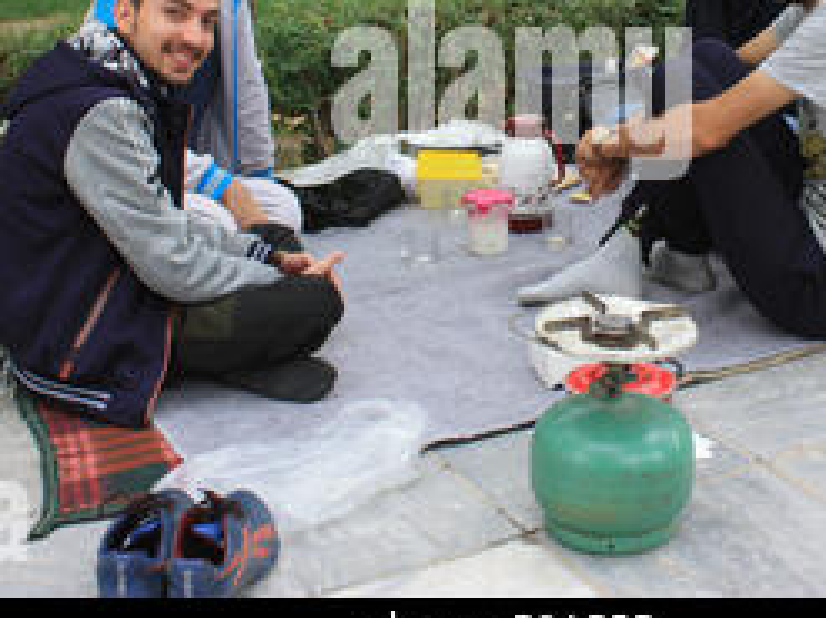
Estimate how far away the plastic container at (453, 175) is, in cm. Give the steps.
Edge pixels: (415, 179), (483, 179)
Real size across the line of sight ≈ 27.8 cm
Size in the image = 483 - 415 = 68 px
Focal length ≈ 1270 px
Depth = focal length · real size / size in the image = 1270 · 27.8 / 68 = 519.2 cm
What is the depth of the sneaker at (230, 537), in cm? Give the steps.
Edge pixels: (173, 550), (280, 550)
Real size across the line of sight ≈ 22.0 cm
Size in the image = 280 - 173 = 107 px
Depth = focal length · real size / size in the image = 1270 · 22.0 / 107 = 261.1 cm
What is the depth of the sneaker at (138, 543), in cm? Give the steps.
Edge pixels: (158, 490), (127, 598)
Real size across the line of sight ≈ 22.8 cm
Size in the image = √((158 - 127)² + (598 - 490)²) = 112 px
Depth = focal length · real size / size in the image = 1270 · 22.8 / 112 = 258.5 cm
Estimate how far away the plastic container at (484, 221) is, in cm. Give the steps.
Edge pixels: (487, 188), (487, 255)
Real size across the line of sight ≈ 24.8 cm
Size in the image = 255 - 188 = 67 px
Depth = focal length · real size / size in the image = 1270 · 24.8 / 67 = 470.1 cm
